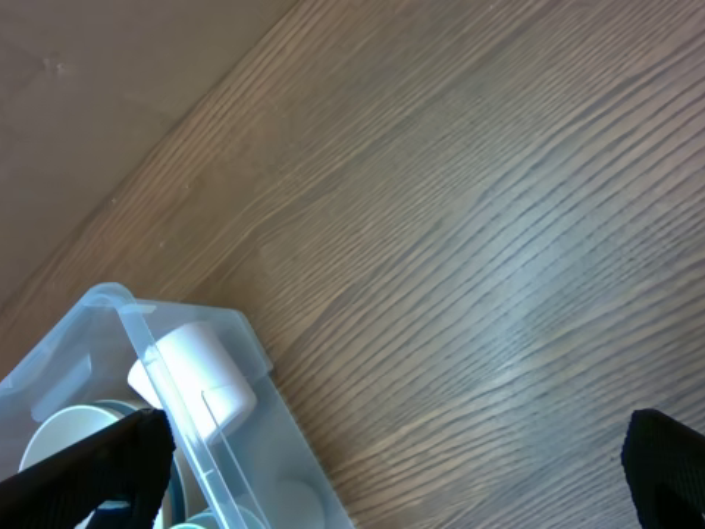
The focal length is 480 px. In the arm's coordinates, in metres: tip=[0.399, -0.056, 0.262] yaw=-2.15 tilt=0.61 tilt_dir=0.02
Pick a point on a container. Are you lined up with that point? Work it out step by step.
Container: pixel (69, 373)
Where the gripper would land if it went straight down: (529, 333)
Offset right in the picture ≈ -0.353 m
Offset up in the picture ≈ -0.037 m
Picture right, in the arm's axes = (cos(yaw), sin(yaw)) = (cos(-2.15), sin(-2.15)) = (-0.547, -0.837)
Picture up, in the arm's axes = (-sin(yaw), cos(yaw)) = (0.837, -0.547)
Move = offset right * picture right + offset up * picture up = -0.353 * (-0.547, -0.837) + (-0.037) * (0.837, -0.547) = (0.162, 0.316) m
Goal = tip + move = (0.399, -0.056) + (0.162, 0.316) = (0.561, 0.260) m
Distance to move = sqrt(0.162^2 + 0.316^2) = 0.355 m
Lined up (within 0.02 m)? 0.355 >= 0.02, so no
